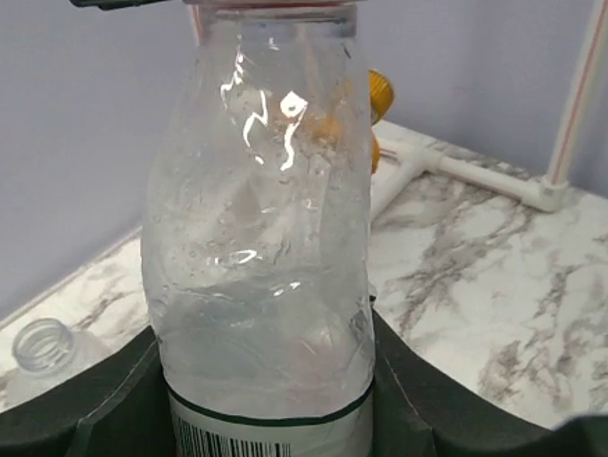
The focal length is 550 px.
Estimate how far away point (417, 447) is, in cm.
6.9
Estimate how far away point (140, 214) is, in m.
0.793
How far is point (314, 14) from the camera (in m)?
0.087
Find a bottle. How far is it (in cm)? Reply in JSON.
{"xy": [254, 235], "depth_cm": 9.3}
